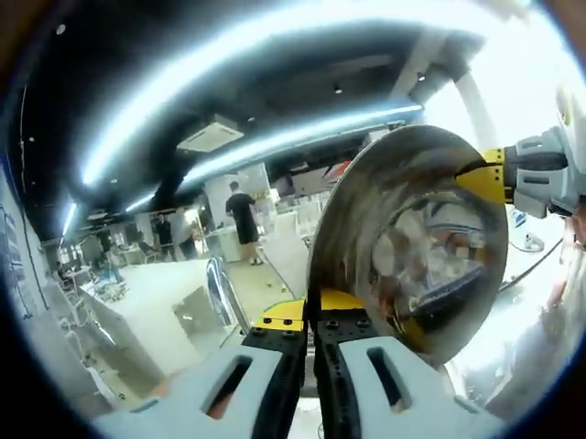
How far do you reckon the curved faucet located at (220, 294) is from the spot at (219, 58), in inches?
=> Looks like 95.3 inches.
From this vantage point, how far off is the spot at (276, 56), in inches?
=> Roughly 72.1 inches.
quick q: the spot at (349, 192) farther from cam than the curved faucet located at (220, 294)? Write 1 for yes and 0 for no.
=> 0
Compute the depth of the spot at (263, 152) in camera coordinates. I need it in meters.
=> Depth: 4.632 meters.
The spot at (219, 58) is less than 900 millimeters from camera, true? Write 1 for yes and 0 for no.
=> 0
